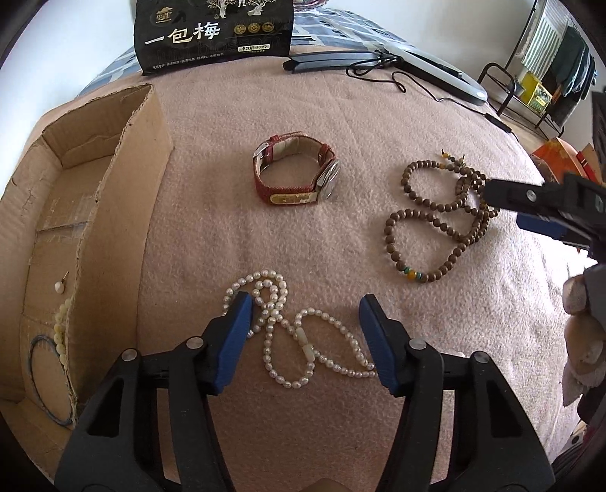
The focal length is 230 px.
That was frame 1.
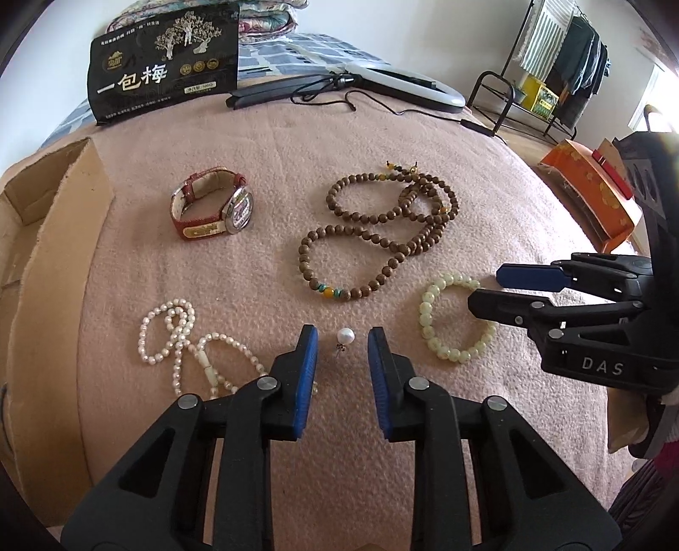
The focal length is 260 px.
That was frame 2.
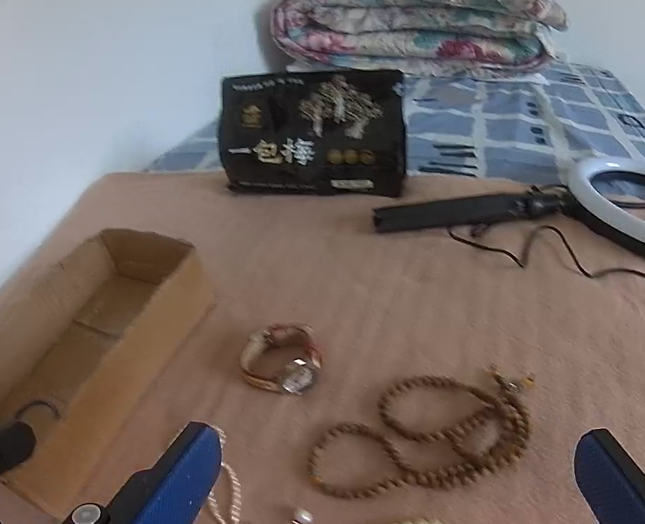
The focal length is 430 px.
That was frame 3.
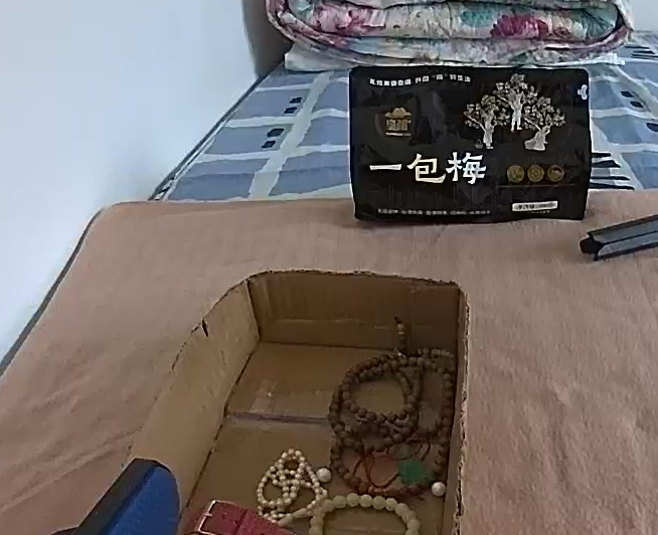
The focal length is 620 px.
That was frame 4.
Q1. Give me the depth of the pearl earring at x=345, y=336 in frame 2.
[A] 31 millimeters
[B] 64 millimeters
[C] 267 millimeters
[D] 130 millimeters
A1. [D] 130 millimeters

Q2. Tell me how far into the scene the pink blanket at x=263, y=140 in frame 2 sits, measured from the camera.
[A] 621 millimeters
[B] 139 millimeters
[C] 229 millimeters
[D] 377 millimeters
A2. [C] 229 millimeters

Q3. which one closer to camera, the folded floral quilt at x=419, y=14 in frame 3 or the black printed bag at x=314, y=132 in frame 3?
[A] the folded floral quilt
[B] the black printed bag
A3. [B] the black printed bag

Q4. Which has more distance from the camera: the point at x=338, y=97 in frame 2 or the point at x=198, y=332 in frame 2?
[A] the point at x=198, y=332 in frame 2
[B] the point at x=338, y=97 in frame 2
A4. [B] the point at x=338, y=97 in frame 2

